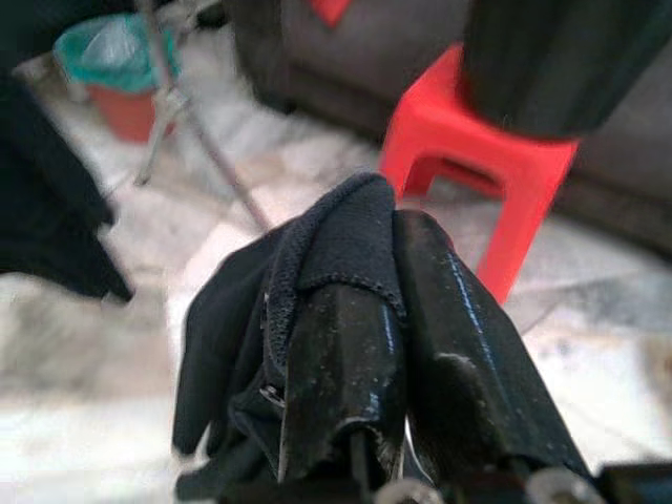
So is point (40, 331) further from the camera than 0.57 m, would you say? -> Yes
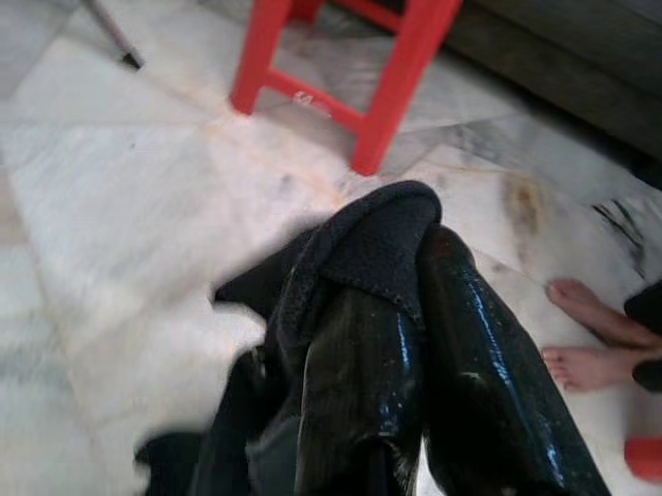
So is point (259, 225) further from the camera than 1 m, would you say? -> No
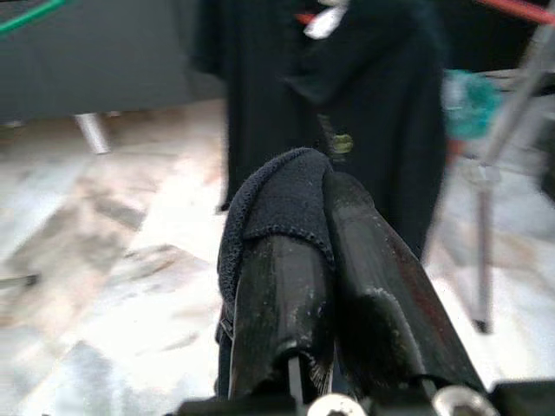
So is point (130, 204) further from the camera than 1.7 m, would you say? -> No
